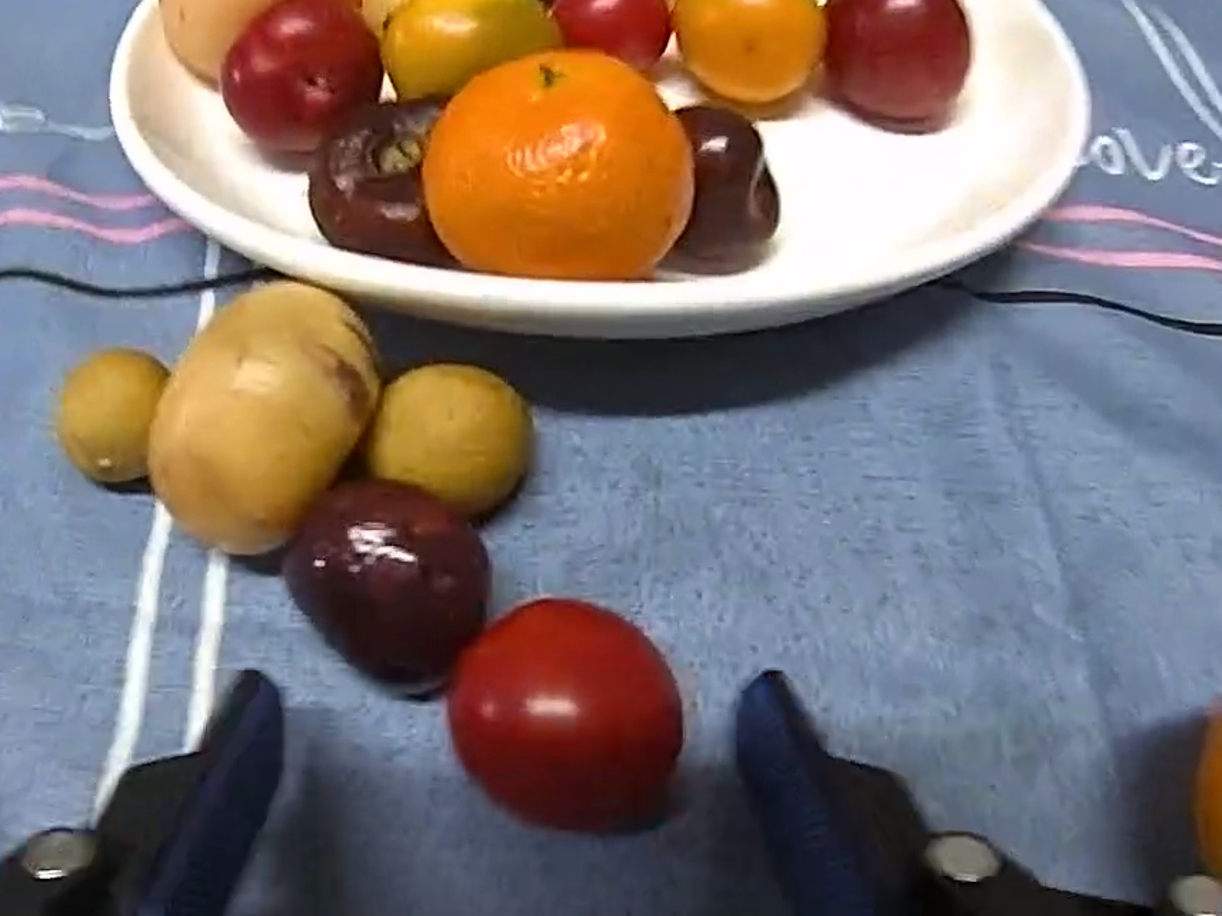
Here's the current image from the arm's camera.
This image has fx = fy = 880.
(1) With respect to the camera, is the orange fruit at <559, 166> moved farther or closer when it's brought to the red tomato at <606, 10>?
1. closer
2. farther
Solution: 2.
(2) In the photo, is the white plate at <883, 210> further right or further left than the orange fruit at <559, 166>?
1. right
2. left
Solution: 1.
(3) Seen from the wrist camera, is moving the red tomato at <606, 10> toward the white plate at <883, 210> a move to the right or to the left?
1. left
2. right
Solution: 2.
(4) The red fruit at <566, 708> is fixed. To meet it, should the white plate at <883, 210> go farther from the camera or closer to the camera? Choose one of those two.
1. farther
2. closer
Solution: 2.
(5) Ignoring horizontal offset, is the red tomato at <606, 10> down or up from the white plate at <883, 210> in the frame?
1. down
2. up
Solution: 2.
